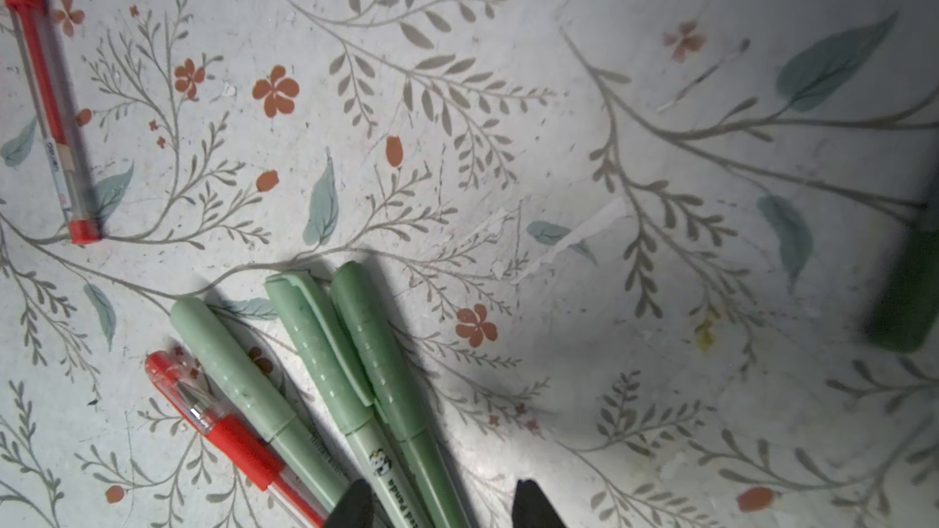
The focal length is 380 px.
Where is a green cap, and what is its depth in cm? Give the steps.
Pixel: (354, 296)
Endpoints: (340, 267), (414, 436)
Size in pixels = √((414 − 340)² + (436 − 267)²) = 184 px
True size ≈ 5.7 cm
Depth = focal length × true size ÷ size in pixels = 380 × 5.7 ÷ 184 = 11.8 cm
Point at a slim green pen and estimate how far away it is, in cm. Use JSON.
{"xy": [235, 373], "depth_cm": 13.5}
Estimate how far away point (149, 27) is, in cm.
14.0
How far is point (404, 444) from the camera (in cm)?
12.6
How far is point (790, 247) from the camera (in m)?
0.111
